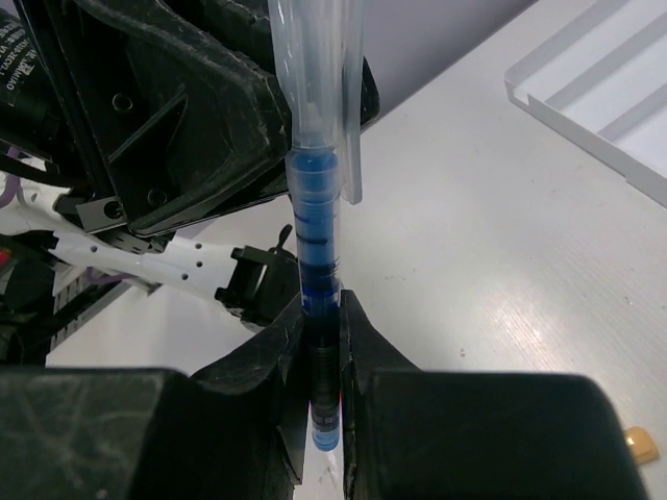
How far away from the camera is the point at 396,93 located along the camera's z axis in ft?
2.241

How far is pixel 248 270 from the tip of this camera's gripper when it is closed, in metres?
0.290

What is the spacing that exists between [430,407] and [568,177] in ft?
1.652

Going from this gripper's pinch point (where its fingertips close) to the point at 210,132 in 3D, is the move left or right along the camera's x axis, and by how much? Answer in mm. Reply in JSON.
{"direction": "left", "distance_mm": 24}

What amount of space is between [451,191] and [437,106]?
6.43 inches

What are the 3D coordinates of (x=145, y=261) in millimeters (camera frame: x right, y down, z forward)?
(-202, 15, 417)

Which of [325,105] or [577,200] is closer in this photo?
[325,105]

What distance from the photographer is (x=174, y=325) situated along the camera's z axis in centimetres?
66.5

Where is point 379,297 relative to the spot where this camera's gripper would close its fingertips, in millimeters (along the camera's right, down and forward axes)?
(52, 43, 357)

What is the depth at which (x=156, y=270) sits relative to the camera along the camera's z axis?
16.49 inches

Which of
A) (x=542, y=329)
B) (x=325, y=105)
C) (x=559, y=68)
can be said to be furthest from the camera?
(x=559, y=68)

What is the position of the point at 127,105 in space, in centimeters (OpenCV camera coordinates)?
(-6.5, -4.2, 12.2)

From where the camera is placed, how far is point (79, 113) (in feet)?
0.415

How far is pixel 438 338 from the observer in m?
0.446

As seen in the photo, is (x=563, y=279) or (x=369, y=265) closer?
(x=563, y=279)

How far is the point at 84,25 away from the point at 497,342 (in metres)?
0.410

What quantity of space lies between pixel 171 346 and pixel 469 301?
0.466 meters

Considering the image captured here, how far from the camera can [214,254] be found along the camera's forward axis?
0.425 meters

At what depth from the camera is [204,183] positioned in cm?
9.4

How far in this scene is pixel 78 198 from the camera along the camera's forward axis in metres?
0.263

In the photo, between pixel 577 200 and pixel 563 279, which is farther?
pixel 577 200

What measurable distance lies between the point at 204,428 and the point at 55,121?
0.202 metres

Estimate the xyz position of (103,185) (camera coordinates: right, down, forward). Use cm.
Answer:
(-7.7, -2.0, 13.1)

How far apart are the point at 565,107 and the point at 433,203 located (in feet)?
0.653

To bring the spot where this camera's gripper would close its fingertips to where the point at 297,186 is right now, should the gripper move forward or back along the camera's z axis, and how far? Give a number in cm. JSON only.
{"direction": "back", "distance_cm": 6.5}

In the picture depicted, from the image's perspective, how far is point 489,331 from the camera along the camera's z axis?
423mm

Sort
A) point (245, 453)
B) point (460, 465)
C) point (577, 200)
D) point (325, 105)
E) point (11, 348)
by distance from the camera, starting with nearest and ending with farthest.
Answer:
point (460, 465), point (245, 453), point (325, 105), point (577, 200), point (11, 348)
